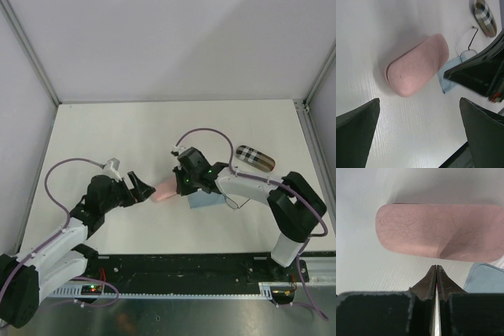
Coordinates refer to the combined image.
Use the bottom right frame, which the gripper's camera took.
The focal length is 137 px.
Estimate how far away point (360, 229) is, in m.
0.228
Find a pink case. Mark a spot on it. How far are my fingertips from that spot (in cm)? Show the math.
Where the fingertips would meet: at (436, 268), depth: about 14.9 cm
Pink case: at (442, 233), depth: about 14.7 cm
Forward = object depth - fingertip depth = 14.7 - 14.9 = -0.2 cm
Right of the fingertips: about 0.7 cm
Down from the fingertips: about -3.8 cm
Total distance = sqrt(forward^2 + right^2 + down^2) = sqrt((-0.2)^2 + 0.7^2 + (-3.8)^2) = 3.9 cm
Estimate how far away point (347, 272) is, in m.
0.265
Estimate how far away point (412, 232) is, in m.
0.157
